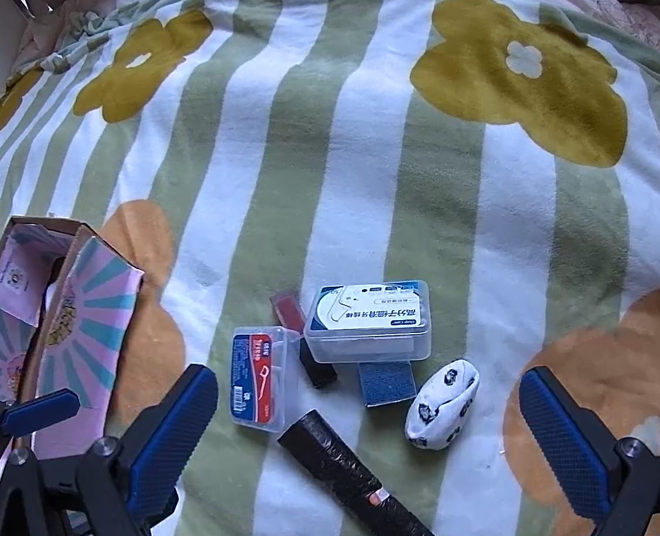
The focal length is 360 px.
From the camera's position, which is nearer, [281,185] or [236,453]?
[236,453]

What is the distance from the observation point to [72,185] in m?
0.395

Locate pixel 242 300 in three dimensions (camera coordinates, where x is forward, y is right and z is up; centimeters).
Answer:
(31.5, -7.9, -2.9)

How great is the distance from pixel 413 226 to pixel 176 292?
9.06 inches

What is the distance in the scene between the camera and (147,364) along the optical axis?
0.302m

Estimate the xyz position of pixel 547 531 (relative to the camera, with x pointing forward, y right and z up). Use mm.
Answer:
(185, 164, -210)

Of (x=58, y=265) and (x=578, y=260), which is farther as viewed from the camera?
(x=58, y=265)

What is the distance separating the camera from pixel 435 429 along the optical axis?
0.706 ft

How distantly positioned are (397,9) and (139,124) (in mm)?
369

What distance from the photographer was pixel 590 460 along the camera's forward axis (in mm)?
57

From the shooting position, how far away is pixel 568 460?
67 millimetres

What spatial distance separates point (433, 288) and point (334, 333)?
0.306 feet

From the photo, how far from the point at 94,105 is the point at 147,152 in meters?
0.188

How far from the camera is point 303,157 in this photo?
1.096 feet

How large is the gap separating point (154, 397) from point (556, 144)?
1.442ft

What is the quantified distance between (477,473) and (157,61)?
2.120ft

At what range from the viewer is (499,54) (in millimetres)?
309

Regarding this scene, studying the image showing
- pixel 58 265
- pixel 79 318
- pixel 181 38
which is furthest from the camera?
pixel 181 38

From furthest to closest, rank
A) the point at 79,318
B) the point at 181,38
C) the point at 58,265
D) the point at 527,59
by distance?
1. the point at 181,38
2. the point at 58,265
3. the point at 527,59
4. the point at 79,318

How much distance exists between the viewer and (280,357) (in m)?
0.253

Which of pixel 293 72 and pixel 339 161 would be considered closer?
pixel 339 161

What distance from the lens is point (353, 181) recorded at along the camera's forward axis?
0.316m

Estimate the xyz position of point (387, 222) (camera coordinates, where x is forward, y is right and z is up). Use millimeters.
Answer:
(302, 49, 39)
